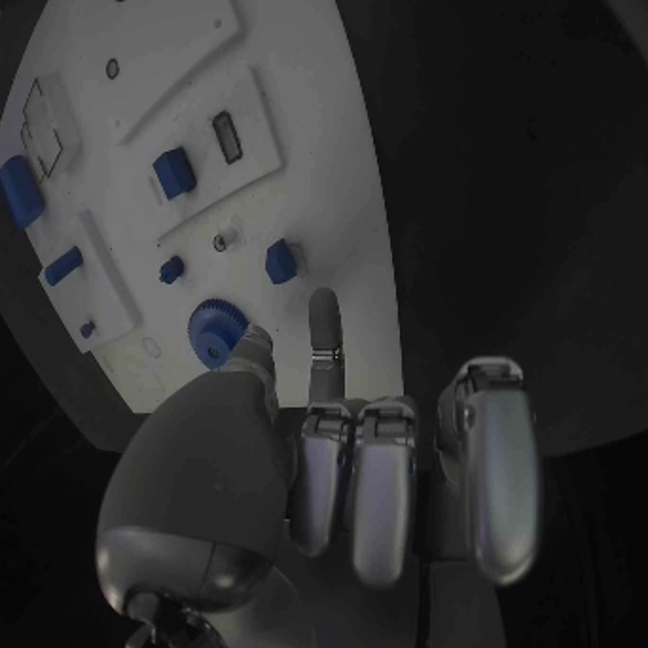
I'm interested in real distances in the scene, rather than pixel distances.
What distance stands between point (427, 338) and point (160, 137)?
21.1 centimetres

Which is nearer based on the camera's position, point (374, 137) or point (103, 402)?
point (374, 137)

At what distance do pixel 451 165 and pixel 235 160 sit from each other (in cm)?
12.2

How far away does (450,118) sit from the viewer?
0.121m

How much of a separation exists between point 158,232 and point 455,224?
0.656ft

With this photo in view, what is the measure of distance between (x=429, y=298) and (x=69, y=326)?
0.385m

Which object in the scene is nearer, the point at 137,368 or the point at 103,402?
the point at 137,368

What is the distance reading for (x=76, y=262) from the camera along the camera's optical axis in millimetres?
162

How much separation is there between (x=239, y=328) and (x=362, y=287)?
9.2cm

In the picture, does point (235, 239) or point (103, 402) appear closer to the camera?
point (235, 239)

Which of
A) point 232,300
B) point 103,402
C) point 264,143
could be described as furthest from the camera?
point 103,402

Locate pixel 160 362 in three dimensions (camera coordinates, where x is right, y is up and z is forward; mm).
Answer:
(-171, -29, 233)

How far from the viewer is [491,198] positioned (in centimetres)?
13.6

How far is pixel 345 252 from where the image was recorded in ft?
0.529

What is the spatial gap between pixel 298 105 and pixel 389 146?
0.172 ft

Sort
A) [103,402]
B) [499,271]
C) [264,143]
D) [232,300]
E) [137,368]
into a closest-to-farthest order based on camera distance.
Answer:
[264,143], [499,271], [232,300], [137,368], [103,402]

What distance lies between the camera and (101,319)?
20.2 centimetres

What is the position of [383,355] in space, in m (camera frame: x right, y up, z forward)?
(0.045, -0.018, 0.191)

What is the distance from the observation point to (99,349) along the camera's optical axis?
245mm

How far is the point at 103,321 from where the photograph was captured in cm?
20.1

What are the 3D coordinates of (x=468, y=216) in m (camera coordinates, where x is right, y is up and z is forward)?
(0.089, 0.054, 0.143)

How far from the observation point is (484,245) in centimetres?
14.9

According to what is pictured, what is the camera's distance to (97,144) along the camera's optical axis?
0.135 meters
